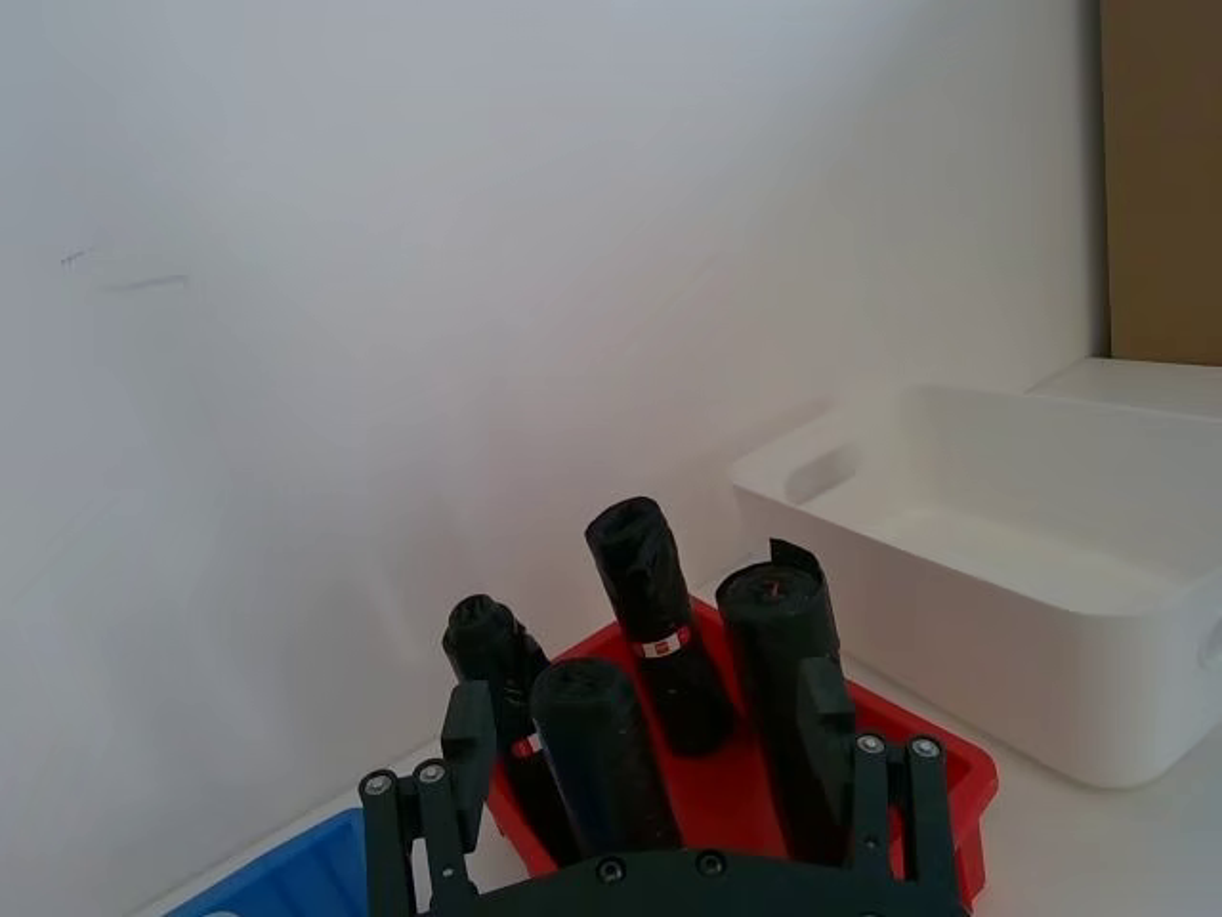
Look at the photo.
Give me a length estimate for the black tube at pixel (631, 539). Use inches.
Answer:
I'd put the black tube at pixel (631, 539) at 6.1 in.
Edge to edge, how wide is the black tube at pixel (631, 539)? Use inches.
Answer:
That'd be about 1.5 in.
Which is nearer in depth, the black tube at pixel (631, 539) or the white box at pixel (1016, 545)?
Answer:
Should be the black tube.
